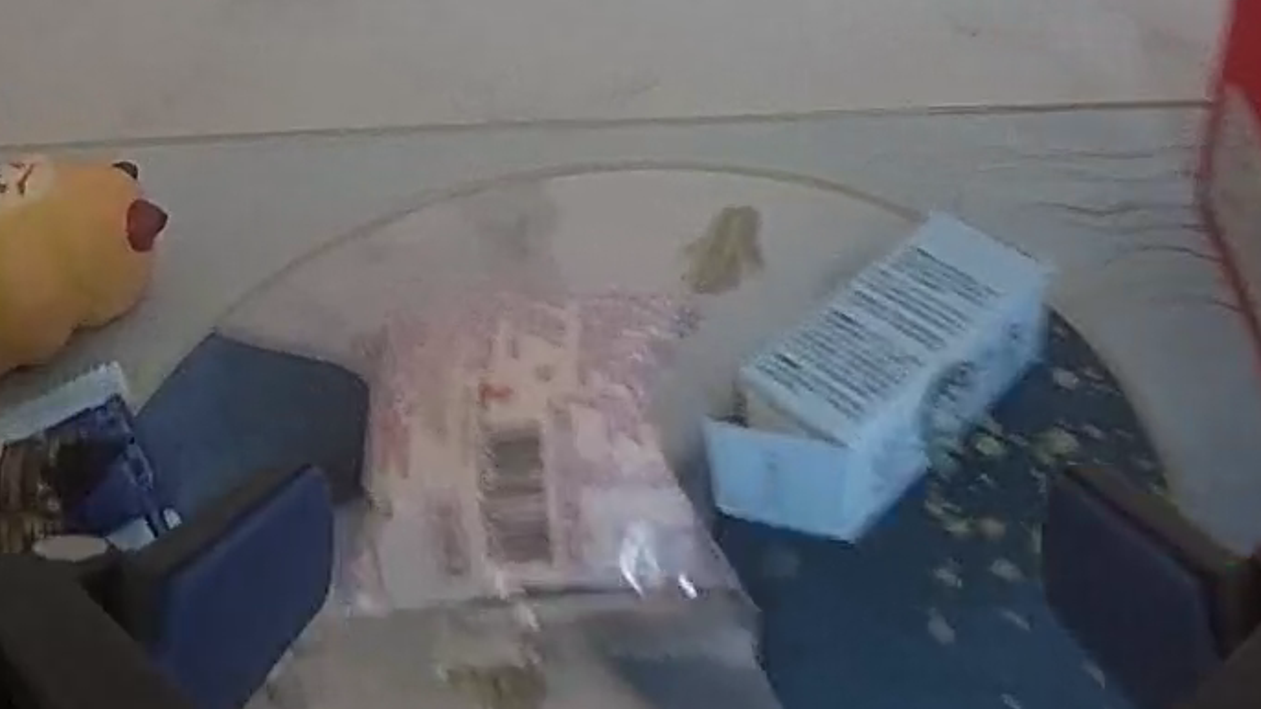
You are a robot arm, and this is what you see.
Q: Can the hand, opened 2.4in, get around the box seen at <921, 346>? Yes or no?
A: yes
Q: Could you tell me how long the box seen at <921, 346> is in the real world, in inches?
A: 3.4in
